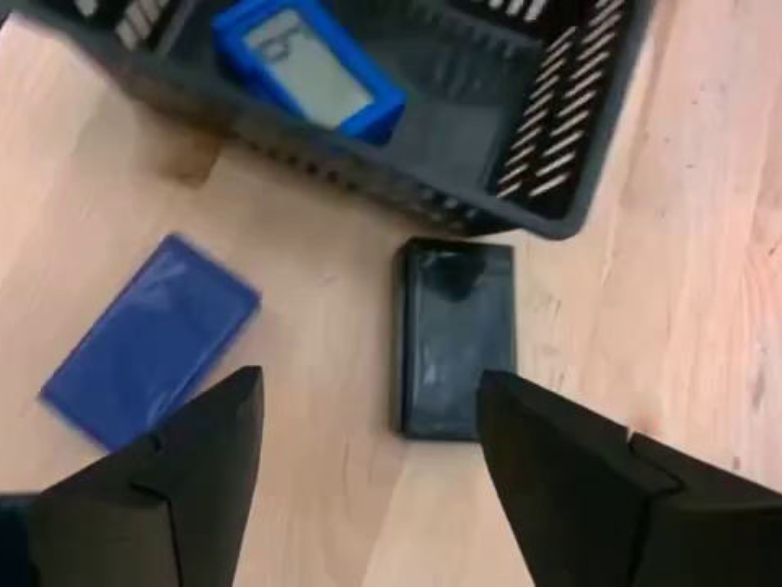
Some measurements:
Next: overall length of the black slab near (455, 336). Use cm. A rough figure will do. Around 6 centimetres, longest side.
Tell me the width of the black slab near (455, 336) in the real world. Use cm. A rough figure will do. 4 centimetres wide.
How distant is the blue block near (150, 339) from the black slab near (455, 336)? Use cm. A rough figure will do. I get 9 centimetres.
